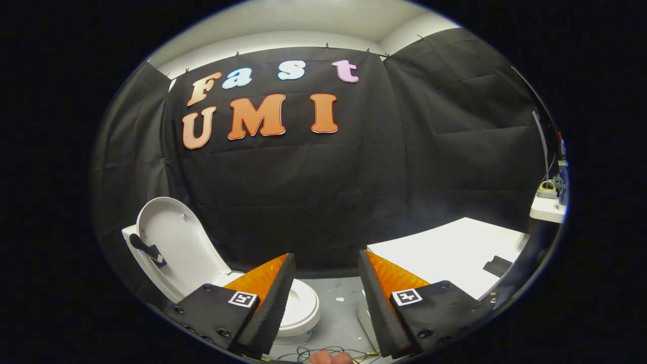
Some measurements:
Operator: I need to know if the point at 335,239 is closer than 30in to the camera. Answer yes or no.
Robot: no
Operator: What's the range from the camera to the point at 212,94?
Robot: approx. 34.3in
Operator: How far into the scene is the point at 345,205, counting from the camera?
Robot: approx. 47.4in
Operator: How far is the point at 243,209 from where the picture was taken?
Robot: approx. 43.8in
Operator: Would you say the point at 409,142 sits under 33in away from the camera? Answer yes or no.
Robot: no
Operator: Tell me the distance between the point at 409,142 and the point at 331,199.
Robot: approx. 31.1in
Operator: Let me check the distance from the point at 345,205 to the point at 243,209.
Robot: approx. 31.0in
